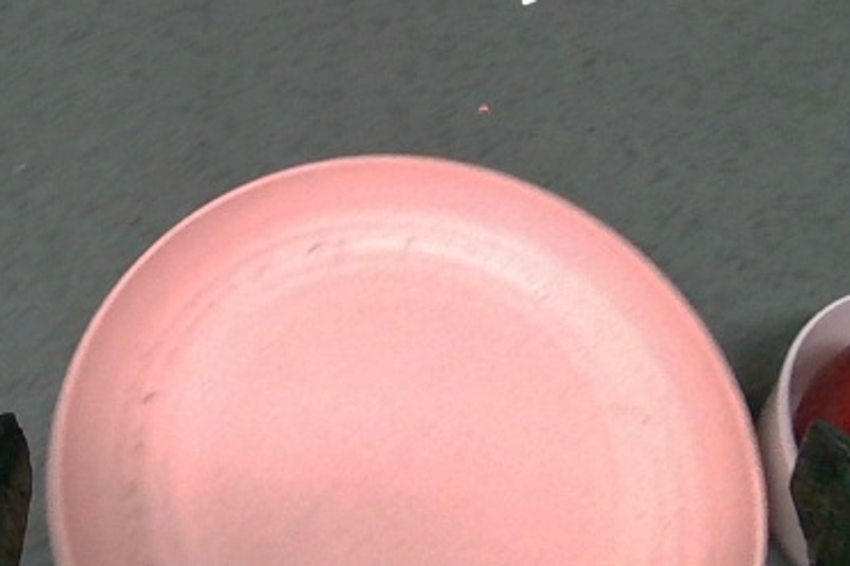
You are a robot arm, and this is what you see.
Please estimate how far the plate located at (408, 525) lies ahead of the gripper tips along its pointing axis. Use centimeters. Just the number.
14.1

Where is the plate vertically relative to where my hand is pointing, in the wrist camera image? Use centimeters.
down 15.0

